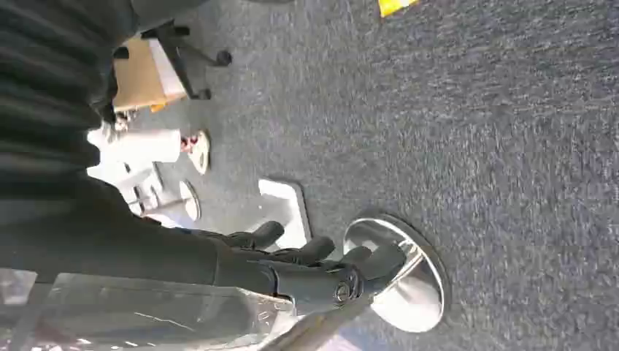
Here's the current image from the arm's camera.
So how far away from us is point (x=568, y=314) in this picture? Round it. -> 50 cm
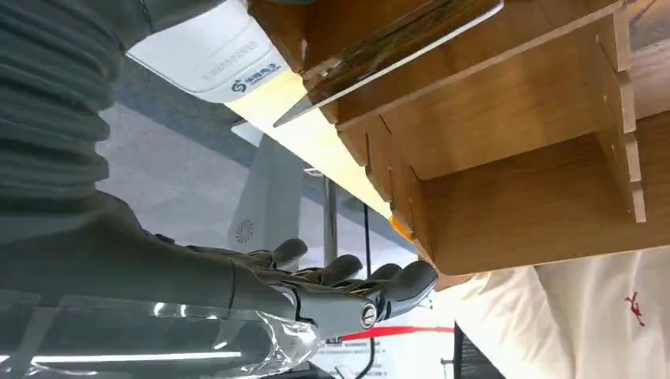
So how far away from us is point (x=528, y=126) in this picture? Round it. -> 18 cm
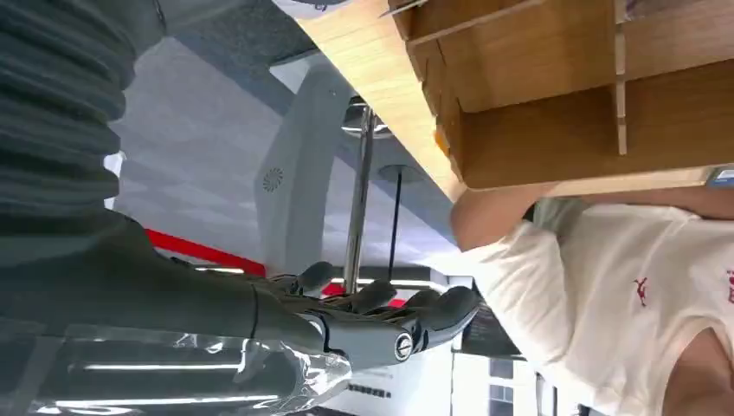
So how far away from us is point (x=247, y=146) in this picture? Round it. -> 230 cm
